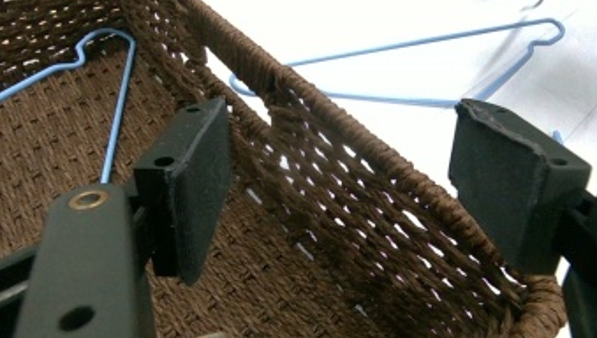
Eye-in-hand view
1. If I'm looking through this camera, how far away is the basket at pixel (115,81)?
about 33.2cm
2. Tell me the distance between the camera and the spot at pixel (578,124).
about 33.8cm
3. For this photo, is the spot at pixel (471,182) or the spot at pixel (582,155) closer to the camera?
the spot at pixel (471,182)
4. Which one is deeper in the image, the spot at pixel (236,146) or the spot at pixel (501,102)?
the spot at pixel (501,102)
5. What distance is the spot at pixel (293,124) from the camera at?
about 19.6cm
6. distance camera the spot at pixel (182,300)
about 22.5cm
